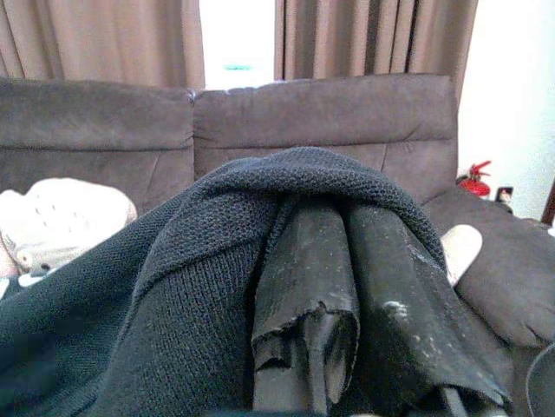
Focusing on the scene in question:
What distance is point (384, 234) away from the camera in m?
0.067

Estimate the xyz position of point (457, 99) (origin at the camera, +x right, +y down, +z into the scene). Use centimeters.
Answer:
(63.6, -37.8, 122.8)

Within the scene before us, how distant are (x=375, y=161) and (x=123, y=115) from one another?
73.5cm

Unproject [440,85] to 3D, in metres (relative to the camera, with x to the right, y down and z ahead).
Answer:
(0.503, -0.372, 1.070)

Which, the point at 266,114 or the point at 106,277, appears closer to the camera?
the point at 106,277

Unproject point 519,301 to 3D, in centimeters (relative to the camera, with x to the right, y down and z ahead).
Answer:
(49.8, 19.4, 71.9)

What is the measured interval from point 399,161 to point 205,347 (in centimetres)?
108.1

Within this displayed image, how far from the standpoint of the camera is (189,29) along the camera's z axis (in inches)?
46.42

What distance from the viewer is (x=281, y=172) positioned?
3.08 inches

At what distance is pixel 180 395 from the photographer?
0.200 feet

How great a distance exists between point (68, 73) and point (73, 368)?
1394mm

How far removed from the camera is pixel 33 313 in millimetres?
113

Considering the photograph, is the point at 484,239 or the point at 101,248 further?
the point at 484,239

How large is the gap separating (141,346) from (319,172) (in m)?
0.050

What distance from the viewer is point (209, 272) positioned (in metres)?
0.071

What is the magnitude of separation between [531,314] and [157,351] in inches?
33.39

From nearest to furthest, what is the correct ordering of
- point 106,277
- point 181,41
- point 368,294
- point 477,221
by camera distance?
1. point 368,294
2. point 106,277
3. point 477,221
4. point 181,41

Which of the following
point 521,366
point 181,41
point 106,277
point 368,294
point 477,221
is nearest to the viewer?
point 368,294

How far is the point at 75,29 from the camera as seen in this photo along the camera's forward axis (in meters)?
1.174

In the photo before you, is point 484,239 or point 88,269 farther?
point 484,239

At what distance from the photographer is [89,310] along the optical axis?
0.374 ft

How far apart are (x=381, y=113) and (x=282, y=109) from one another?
11.74 inches

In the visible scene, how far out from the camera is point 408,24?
3.920ft
